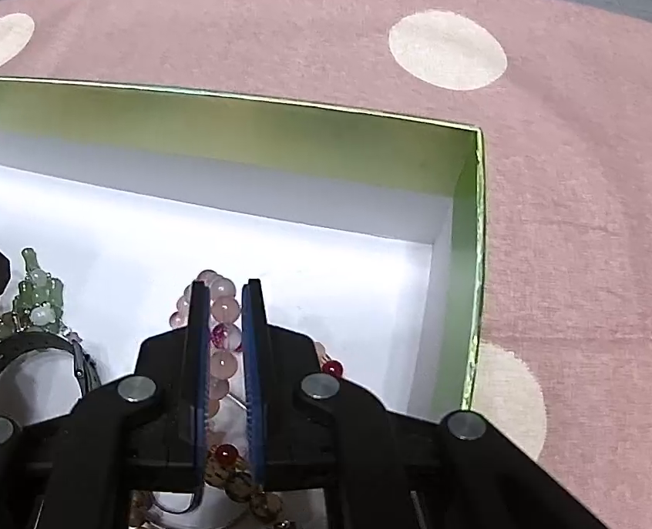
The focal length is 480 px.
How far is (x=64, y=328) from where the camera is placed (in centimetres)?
17.5

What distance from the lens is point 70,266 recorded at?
190 mm

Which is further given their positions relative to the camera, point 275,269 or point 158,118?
point 275,269

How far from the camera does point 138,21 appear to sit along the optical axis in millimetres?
267

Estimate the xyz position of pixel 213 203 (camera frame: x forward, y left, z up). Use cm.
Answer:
(19.8, 4.8, 2.6)

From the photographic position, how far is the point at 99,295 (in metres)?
0.186

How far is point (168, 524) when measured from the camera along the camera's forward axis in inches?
5.75

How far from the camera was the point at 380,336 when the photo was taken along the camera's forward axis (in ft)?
0.595

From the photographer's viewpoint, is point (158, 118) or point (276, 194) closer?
point (158, 118)

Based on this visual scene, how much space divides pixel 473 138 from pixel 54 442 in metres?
0.130

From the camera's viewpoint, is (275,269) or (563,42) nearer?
(275,269)

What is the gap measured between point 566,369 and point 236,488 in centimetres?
13.3

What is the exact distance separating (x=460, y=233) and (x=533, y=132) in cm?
12.2

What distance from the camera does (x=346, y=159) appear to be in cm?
15.5

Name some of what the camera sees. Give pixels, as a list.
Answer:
- pink bead bracelet [224,314]

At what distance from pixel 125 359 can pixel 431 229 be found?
0.131m

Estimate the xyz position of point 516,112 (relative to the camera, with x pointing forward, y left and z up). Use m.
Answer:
(0.232, -0.105, 0.075)

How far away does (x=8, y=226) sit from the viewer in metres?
0.197
